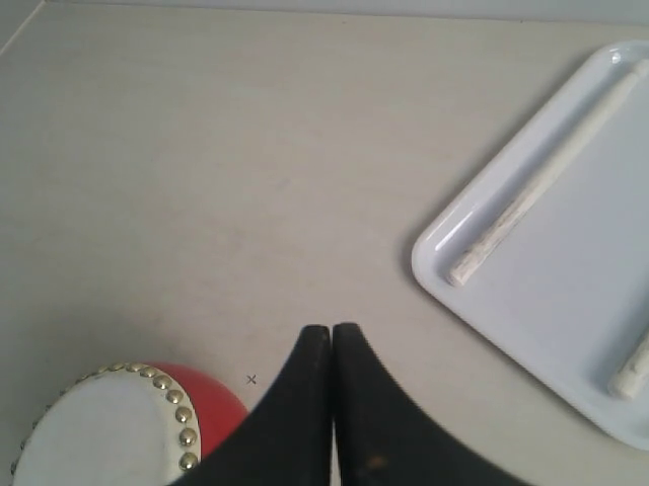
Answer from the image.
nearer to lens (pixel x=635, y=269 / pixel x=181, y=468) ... Pixel x=181, y=468.
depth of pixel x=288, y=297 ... 40.3 cm.
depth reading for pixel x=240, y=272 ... 43.1 cm.
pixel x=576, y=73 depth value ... 40.5 cm.
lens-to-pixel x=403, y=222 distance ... 40.1 cm.
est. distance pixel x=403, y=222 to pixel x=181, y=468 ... 23.6 cm.
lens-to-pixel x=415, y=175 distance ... 41.9 cm.
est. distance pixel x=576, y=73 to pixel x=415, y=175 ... 15.0 cm.
